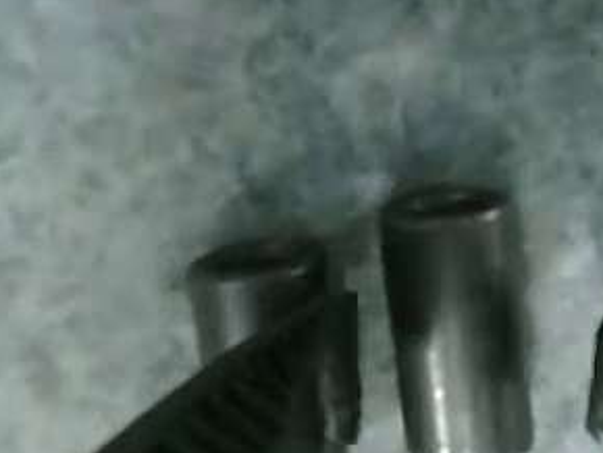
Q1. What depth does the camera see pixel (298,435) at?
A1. Looks like 11.0 centimeters.

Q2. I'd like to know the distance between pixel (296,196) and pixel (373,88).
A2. The distance is about 1.8 centimeters.

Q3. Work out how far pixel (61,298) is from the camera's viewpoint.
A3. 13.1 centimeters from the camera.

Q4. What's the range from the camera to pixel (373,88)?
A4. Estimated at 12.1 centimeters.

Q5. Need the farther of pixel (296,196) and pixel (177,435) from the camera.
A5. It's pixel (296,196).

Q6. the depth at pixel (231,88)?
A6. Its depth is about 12.2 centimeters.

